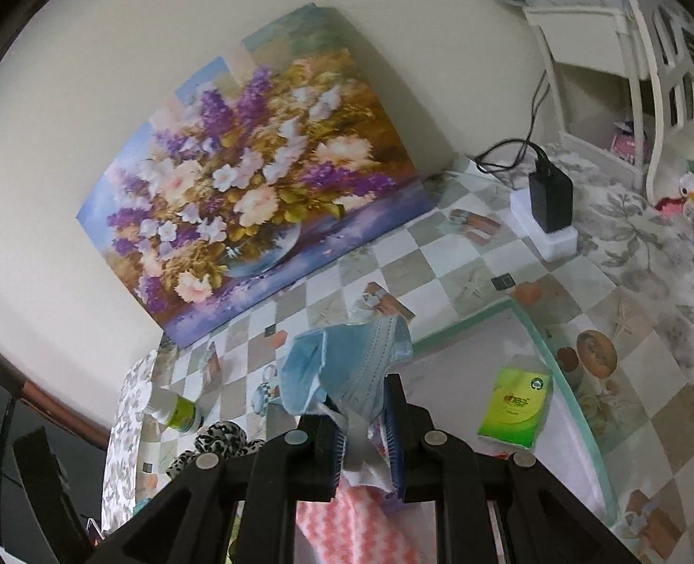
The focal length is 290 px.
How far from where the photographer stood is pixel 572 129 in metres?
0.418

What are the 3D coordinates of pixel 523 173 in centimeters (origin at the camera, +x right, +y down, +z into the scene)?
(29.7, -19.2, 40.8)

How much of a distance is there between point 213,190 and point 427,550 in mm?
542

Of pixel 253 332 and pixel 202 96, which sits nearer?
pixel 202 96

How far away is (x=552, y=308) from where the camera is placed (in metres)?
0.252

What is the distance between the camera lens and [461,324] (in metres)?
0.269

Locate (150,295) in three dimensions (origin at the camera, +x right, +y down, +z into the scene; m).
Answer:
(-0.413, 0.019, 0.512)

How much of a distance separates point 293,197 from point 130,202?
0.318 m

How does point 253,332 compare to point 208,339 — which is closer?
point 253,332

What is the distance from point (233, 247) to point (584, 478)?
561 millimetres

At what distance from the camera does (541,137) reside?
0.439 m

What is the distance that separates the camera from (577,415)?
0.159 meters

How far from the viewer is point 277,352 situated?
0.415 meters

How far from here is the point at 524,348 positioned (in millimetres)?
238

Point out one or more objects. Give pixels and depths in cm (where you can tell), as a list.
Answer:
- light blue face mask (350, 361)
- power strip (559, 244): 27.0 cm
- scrunchie (218, 438): 19.3 cm
- box (540, 341): 21.3 cm

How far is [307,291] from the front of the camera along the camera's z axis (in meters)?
0.472

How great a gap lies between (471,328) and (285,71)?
0.425 meters

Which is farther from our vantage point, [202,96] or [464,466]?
[202,96]
